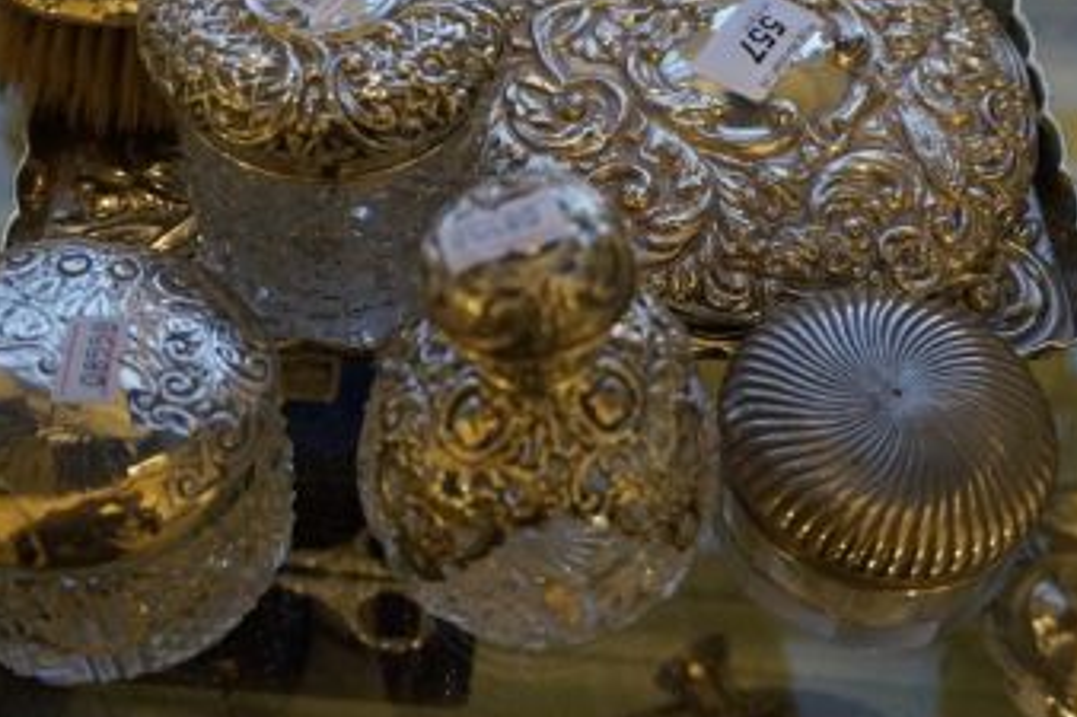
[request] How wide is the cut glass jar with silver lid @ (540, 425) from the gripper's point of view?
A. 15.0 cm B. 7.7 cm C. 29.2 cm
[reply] B
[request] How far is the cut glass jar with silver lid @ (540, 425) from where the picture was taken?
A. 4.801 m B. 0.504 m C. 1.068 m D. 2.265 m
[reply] B
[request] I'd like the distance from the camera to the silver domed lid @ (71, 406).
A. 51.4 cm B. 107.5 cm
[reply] A
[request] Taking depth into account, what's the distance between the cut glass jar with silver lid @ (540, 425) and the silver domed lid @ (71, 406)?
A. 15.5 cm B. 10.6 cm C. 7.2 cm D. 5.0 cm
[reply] B
